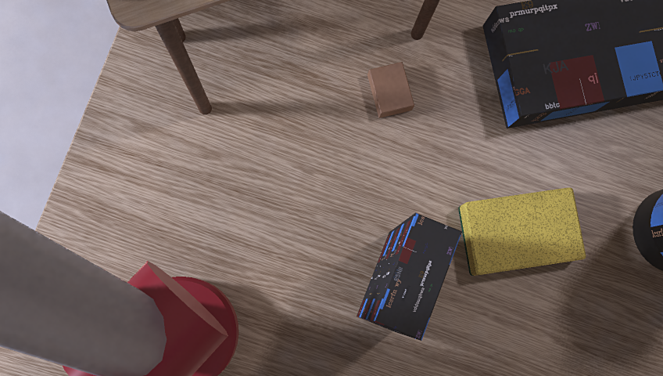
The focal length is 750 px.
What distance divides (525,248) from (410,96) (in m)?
0.189

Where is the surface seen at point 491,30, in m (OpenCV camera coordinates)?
(0.164, -0.162, 0.768)

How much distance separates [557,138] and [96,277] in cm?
51.8

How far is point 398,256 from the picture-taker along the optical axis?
1.915 ft

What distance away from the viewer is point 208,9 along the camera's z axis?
784mm

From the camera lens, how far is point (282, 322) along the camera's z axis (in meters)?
0.741

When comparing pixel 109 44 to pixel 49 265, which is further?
pixel 109 44

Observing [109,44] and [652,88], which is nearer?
[652,88]

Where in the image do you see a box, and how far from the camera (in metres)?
(410, 276), 0.579 metres

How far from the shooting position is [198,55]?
0.777m

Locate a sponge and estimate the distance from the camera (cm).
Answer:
[521,231], 73.3 cm

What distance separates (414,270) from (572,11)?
339 mm

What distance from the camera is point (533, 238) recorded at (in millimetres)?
732

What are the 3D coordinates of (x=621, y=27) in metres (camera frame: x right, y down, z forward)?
(0.288, -0.160, 0.744)

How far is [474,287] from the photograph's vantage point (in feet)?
2.474

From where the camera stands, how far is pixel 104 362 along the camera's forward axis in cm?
46.2

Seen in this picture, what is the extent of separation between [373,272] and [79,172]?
312 mm

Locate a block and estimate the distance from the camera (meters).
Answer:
(390, 89), 0.759 meters

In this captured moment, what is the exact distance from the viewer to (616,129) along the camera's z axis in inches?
30.90
